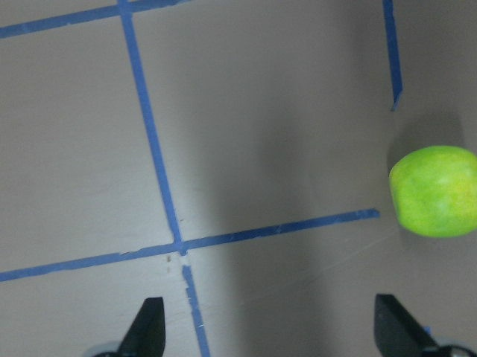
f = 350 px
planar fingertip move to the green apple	Right: 150 mm; up: 41 mm.
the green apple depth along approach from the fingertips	139 mm.
